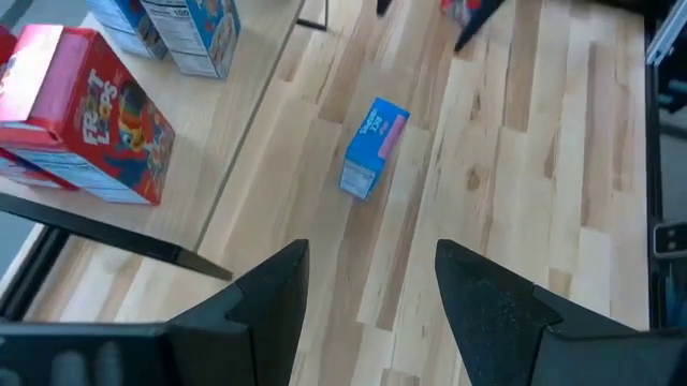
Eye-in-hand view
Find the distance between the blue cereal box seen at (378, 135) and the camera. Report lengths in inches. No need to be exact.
14 inches
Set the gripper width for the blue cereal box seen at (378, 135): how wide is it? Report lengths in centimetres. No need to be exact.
4 centimetres
